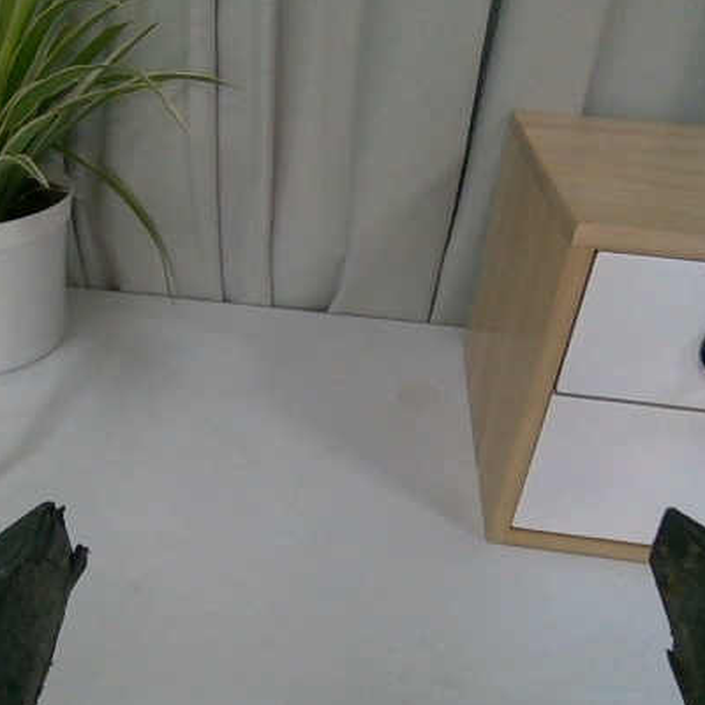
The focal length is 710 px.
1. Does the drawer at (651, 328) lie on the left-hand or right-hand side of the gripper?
right
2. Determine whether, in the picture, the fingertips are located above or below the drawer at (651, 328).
below
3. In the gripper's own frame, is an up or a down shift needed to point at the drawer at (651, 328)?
down
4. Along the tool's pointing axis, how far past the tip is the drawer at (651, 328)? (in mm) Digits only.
251
